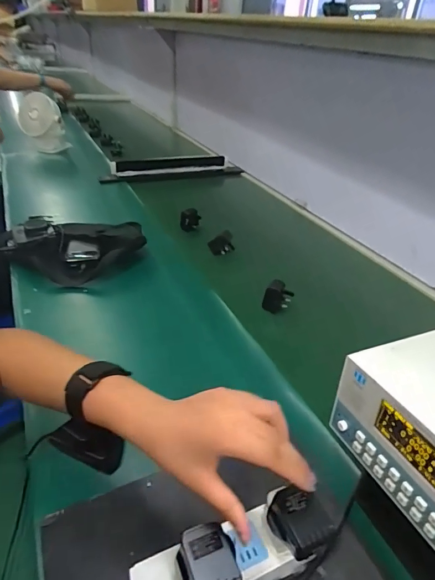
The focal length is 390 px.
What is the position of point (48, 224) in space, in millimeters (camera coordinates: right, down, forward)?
(-360, -139, 837)

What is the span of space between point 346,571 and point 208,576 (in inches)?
6.35

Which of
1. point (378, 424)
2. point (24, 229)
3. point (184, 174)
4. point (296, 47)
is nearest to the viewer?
point (378, 424)

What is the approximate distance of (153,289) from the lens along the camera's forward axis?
74.2 cm

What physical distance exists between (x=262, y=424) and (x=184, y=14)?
134.7cm

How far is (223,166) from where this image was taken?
55.00 inches

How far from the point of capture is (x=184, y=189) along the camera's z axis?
1.330 meters

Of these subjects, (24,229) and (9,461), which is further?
(9,461)

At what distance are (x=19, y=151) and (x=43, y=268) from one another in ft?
3.153

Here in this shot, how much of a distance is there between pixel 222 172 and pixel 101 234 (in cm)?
67.5

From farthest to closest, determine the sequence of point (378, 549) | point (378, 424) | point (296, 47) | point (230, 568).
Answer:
point (296, 47) > point (378, 549) > point (378, 424) > point (230, 568)

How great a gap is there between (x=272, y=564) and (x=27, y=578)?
13.75 inches

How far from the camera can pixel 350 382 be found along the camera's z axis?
1.120 ft

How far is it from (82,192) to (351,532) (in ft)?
3.733

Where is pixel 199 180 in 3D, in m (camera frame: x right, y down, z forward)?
(-0.062, -0.377, 1.353)

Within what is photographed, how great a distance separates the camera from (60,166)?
1349 millimetres

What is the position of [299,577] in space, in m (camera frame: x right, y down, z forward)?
(0.076, 0.265, 0.362)

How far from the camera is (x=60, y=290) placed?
73.6 centimetres

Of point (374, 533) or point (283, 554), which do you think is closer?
point (283, 554)

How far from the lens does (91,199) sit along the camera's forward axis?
3.886 ft

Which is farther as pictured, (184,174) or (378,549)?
(184,174)

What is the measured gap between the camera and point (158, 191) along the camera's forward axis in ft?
4.281

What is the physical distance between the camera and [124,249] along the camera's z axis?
2.531 ft
